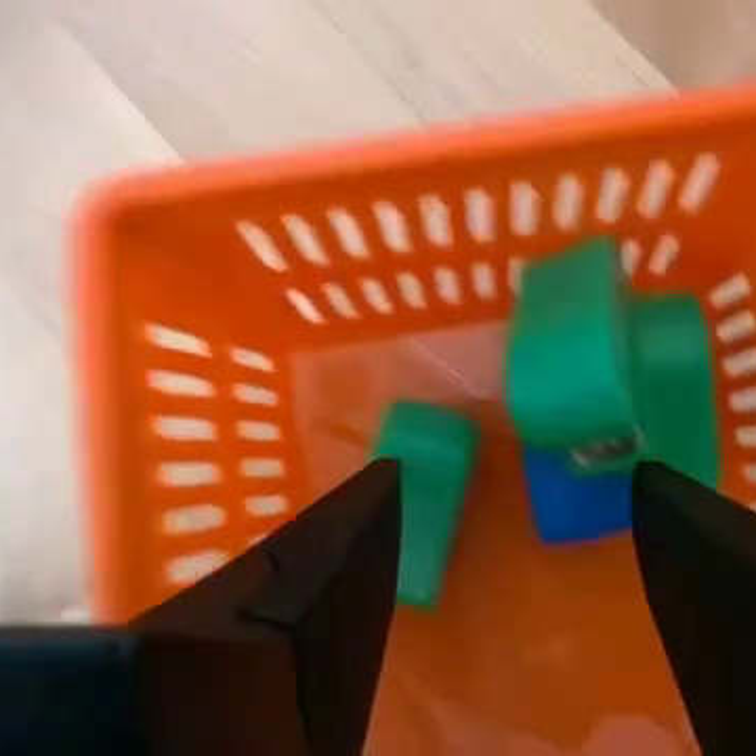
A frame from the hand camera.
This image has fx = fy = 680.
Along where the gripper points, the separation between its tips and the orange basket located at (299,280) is 20 millimeters.
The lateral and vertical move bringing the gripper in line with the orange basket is 38 millimeters left and 30 millimeters up.
